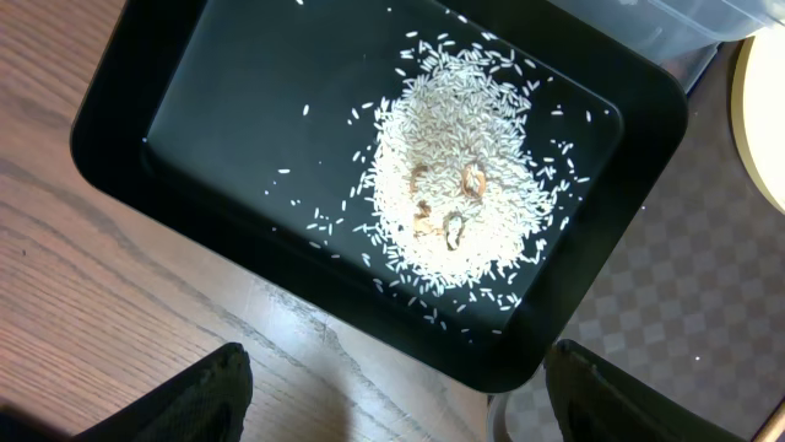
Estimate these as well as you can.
How far ahead of the fingertips, in the direction they point, is the shallow black tray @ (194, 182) in cm? Return JSON. -> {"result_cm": 15.7}
The shallow black tray — left of the gripper or not? Return JSON. -> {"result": true}
